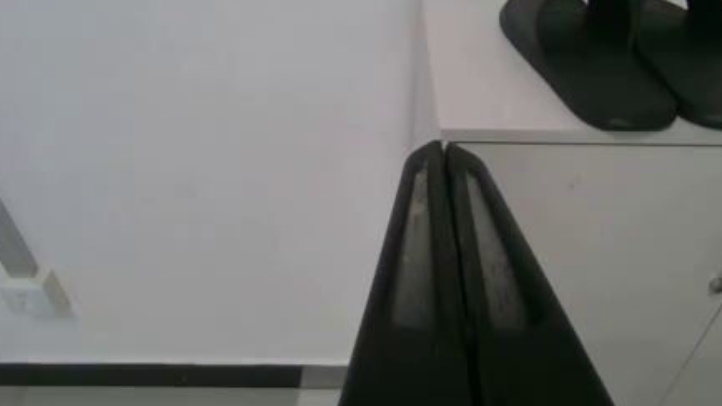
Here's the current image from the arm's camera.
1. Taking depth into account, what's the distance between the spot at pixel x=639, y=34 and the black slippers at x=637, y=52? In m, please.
My estimate is 0.025 m.
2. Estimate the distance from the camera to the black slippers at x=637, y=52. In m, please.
Its depth is about 0.365 m.
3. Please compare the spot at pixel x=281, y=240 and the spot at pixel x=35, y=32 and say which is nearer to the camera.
The spot at pixel x=35, y=32 is in front.
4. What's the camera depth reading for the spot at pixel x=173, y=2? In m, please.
Roughly 0.551 m.
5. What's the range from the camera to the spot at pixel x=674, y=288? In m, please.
It's about 0.408 m away.
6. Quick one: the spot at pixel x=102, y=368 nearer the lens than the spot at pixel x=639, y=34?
No.
